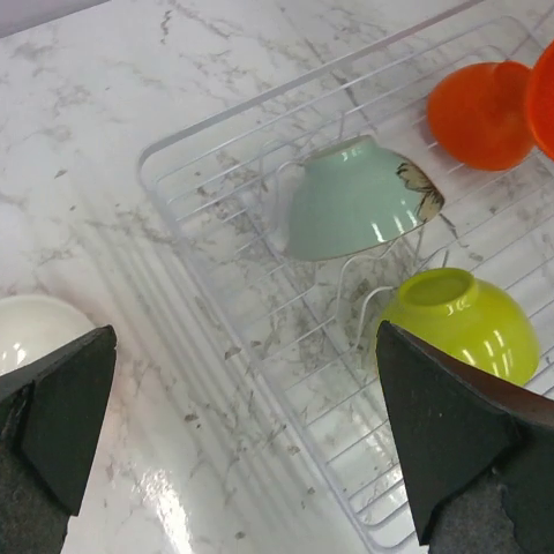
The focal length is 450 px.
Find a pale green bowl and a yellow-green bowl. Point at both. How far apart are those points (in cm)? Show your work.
Pale green bowl: pixel (362, 195), depth: about 30.2 cm
Yellow-green bowl: pixel (449, 308), depth: about 28.7 cm
Difference across the image: about 9.1 cm
Depth difference = 30.2 - 28.7 = 1.5 cm
Distance = sqrt(difference across the image^2 + depth difference^2) = sqrt(9.1^2 + 1.5^2) = 9.2 cm
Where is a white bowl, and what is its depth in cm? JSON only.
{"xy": [14, 331], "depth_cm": 34.5}
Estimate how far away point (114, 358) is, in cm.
14.9
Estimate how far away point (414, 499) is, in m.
0.115
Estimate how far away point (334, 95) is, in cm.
47.2
